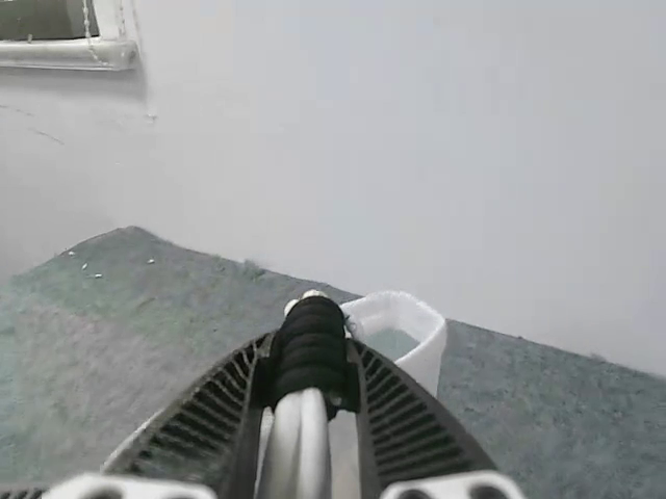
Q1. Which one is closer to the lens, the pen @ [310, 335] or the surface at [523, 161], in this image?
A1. the pen @ [310, 335]

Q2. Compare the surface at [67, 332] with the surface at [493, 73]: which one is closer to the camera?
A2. the surface at [493, 73]

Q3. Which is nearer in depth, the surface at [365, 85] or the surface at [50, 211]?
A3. the surface at [365, 85]

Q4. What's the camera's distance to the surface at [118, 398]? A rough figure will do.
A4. about 0.45 m

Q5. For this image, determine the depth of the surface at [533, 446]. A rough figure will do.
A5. about 0.39 m

